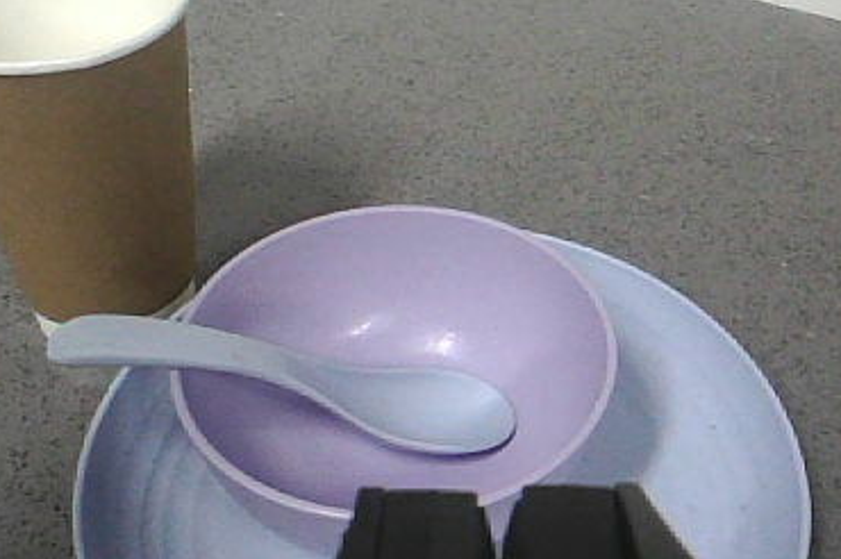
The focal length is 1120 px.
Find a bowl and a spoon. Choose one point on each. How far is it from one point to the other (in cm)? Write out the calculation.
Bowl: pixel (394, 282), depth ≈ 40.5 cm
Spoon: pixel (435, 410), depth ≈ 39.4 cm
Difference in the image plane ≈ 4.7 cm
Depth difference = 40.5 - 39.4 = 1.1 cm
Distance = √(difference in the image plane² + depth difference²) = √(4.7² + 1.1²) = 4.8 cm
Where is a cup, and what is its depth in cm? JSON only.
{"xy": [46, 35], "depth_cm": 40.2}
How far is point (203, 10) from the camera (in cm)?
62.5
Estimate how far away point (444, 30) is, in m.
0.622
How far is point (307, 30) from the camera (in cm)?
61.4
